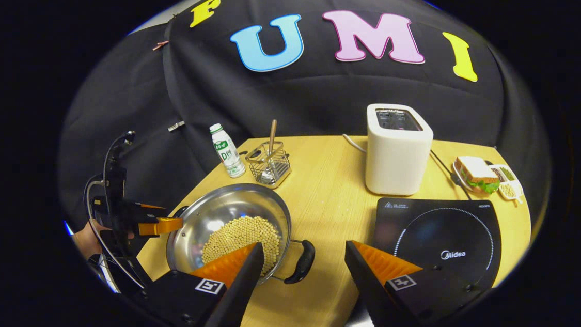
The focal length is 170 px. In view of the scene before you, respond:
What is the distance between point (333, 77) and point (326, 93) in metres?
0.087

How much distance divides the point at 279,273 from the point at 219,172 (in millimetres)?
473

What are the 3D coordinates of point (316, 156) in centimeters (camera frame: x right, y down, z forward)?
(8.4, -2.6, 52.7)

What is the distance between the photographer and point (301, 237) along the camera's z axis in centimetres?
28.8

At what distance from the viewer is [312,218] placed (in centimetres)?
32.5

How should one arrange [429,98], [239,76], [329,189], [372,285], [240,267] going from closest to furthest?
[372,285] → [240,267] → [329,189] → [429,98] → [239,76]

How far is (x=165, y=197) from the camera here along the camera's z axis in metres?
0.897

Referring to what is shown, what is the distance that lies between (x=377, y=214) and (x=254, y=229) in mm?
228

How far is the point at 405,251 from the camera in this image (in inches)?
6.52

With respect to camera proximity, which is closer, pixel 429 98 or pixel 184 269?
pixel 184 269

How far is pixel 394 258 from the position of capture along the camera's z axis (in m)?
0.087

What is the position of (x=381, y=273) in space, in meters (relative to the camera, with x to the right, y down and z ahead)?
(0.057, 0.079, 0.072)

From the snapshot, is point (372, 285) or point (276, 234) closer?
point (372, 285)

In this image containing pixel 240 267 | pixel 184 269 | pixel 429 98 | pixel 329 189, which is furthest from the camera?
pixel 429 98

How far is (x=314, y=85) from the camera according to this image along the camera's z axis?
1.975 feet

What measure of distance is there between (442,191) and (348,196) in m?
0.248

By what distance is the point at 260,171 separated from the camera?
1.411ft

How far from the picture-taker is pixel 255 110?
28.67 inches

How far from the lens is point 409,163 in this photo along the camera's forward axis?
24.8cm

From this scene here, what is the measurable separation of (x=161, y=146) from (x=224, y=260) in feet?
3.053

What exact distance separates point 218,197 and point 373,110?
43.3 cm

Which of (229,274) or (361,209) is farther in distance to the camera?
(361,209)

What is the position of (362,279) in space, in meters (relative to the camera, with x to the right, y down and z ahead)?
(0.049, 0.092, 0.081)
